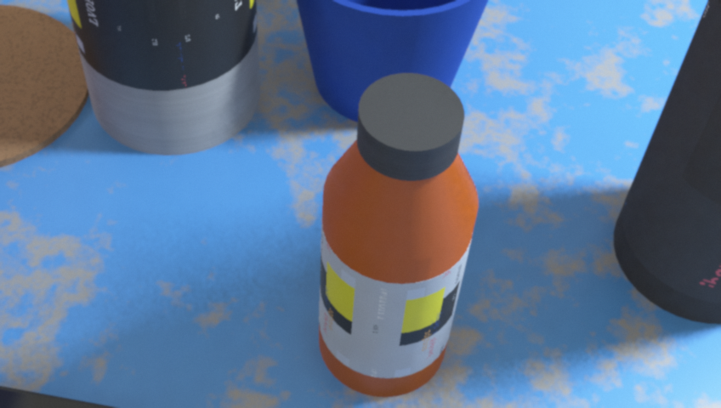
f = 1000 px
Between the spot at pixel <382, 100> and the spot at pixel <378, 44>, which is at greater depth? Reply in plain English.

Between the spot at pixel <382, 100> and the spot at pixel <378, 44>, the object deeper in the scene is the spot at pixel <378, 44>.

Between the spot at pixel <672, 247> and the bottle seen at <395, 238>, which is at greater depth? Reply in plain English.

Between the spot at pixel <672, 247> and the bottle seen at <395, 238>, the object deeper in the scene is the spot at pixel <672, 247>.

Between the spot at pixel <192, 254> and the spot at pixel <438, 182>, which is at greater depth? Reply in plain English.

Between the spot at pixel <192, 254> and the spot at pixel <438, 182>, the object deeper in the scene is the spot at pixel <192, 254>.

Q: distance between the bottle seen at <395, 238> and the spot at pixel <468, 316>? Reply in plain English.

Going straight from the bottle seen at <395, 238> to the spot at pixel <468, 316> covers 10.7cm.

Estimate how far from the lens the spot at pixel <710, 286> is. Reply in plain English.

In camera coordinates, the spot at pixel <710, 286> has a depth of 37.5cm.

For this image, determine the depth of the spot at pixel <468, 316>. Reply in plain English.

The spot at pixel <468, 316> has a depth from the camera of 39.1cm.

